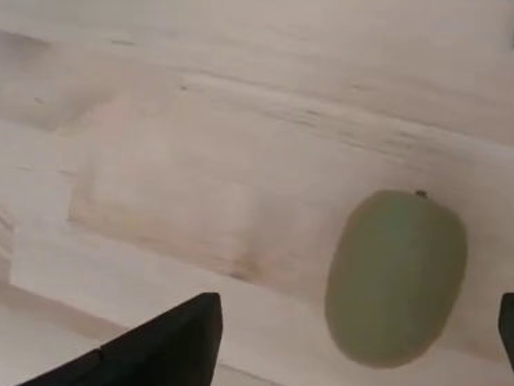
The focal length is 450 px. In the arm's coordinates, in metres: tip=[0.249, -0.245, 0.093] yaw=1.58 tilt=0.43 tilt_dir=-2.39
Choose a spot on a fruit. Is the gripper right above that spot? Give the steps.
Fruit: pixel (395, 280)
Spot straight below the gripper: (395, 287)
Error right in the image ≈ 0.000 m
Error up in the image ≈ 0.003 m
Image right, in the arm's axes = (cos(yaw), sin(yaw)) = (cos(1.58), sin(1.58)) = (-0.009, 1.000)
Image up, in the arm's axes = (-sin(yaw), cos(yaw)) = (-1.000, -0.009)
Move = error right * image right + error up * image up = 0.000 * (-0.009, 1.000) + 0.003 * (-1.000, -0.009) = (-0.003, 0.000) m
Target = tip + move = (0.249, -0.245) + (-0.003, 0.000) = (0.246, -0.245) m
Distance to move = sqrt((-0.003)^2 + 0.000^2) = 0.003 m
Lined up (within 0.02 m)? 0.003 < 0.02, so yes
